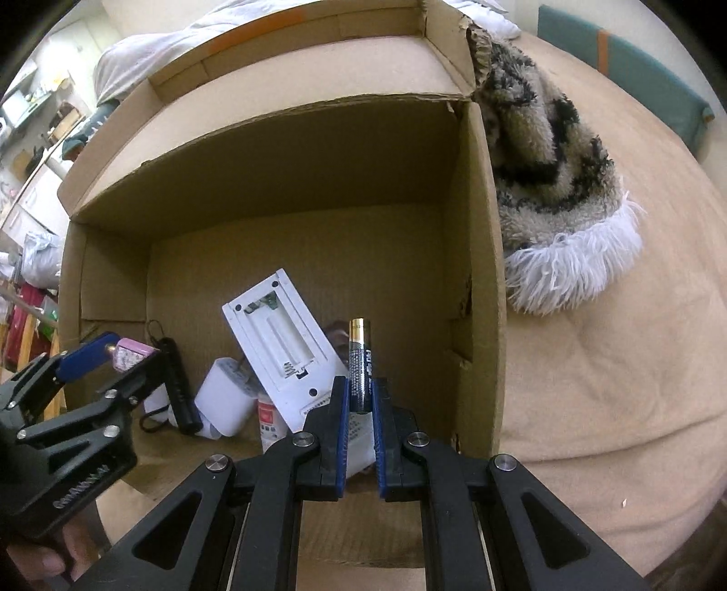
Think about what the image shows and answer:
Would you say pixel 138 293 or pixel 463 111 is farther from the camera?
pixel 138 293

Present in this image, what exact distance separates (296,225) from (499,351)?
16.3cm

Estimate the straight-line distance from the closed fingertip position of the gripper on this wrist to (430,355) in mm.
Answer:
60

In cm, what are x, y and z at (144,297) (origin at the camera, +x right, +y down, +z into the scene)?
(-21.3, -1.8, 21.4)

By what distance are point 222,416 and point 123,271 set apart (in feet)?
0.541

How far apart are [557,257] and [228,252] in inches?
9.33

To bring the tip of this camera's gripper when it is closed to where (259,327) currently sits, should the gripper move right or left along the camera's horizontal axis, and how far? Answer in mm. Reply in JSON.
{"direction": "left", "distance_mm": 59}

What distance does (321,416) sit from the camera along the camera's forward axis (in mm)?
96

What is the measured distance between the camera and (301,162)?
4.86 inches

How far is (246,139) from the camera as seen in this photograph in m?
0.098

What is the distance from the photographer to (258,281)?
19.2 centimetres

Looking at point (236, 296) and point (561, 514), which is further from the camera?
point (236, 296)

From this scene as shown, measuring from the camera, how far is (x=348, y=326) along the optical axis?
17.5cm

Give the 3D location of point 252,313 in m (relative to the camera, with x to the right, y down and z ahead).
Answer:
(-0.062, -0.001, 0.151)

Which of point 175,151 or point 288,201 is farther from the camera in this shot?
point 288,201

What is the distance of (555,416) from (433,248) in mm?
147

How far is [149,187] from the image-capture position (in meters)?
0.119

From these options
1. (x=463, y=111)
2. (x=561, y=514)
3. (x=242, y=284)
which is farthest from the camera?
(x=242, y=284)

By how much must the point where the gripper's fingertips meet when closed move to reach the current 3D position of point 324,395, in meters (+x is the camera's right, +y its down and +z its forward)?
(-0.020, 0.005, 0.011)

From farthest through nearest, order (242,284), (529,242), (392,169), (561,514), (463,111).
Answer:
(242,284), (529,242), (392,169), (463,111), (561,514)

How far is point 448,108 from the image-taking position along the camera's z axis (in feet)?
0.255

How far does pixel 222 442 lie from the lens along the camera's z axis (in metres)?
0.182

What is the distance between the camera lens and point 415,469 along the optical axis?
0.225 ft

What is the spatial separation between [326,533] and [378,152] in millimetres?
179

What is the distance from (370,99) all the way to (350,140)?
0.027m

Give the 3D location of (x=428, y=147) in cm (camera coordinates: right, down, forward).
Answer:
(3.0, -7.6, 10.7)

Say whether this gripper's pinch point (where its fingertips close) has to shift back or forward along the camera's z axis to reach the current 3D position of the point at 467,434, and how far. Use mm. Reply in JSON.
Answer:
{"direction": "back", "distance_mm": 25}
